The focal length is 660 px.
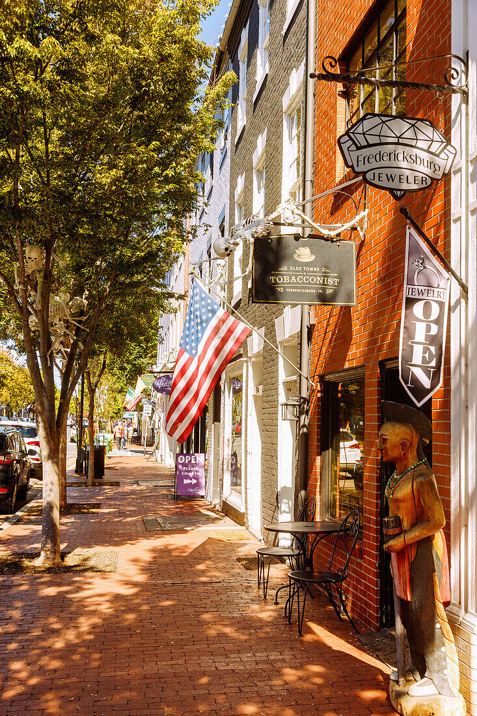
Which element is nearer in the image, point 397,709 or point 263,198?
point 397,709

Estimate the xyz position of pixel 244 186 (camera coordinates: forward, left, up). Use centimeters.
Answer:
(1348, -12, 352)

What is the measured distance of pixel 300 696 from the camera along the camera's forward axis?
453 cm

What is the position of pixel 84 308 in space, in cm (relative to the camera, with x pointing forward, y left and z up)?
(1302, 306, 97)

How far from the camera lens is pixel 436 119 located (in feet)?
16.1

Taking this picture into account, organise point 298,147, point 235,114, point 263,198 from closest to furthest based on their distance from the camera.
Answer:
point 298,147, point 263,198, point 235,114

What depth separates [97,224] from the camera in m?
8.93

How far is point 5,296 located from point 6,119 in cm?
563

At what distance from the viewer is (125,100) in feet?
30.1

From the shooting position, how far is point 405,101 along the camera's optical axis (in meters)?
5.78

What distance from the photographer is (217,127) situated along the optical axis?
35.2 feet

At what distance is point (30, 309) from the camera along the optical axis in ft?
35.7

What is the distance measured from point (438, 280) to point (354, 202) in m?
2.61

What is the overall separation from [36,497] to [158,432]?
70.6 feet

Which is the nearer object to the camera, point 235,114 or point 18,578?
point 18,578

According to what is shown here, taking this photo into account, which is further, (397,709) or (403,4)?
(403,4)

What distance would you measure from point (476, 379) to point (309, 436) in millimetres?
3975

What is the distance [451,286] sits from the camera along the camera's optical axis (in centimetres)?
448

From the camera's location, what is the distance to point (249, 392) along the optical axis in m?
11.8

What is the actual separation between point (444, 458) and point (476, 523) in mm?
533

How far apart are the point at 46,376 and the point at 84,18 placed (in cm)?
480

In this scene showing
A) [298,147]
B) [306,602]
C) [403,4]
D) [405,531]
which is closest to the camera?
[405,531]

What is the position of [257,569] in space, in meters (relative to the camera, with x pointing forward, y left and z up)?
(8.67, -0.25, -2.80)
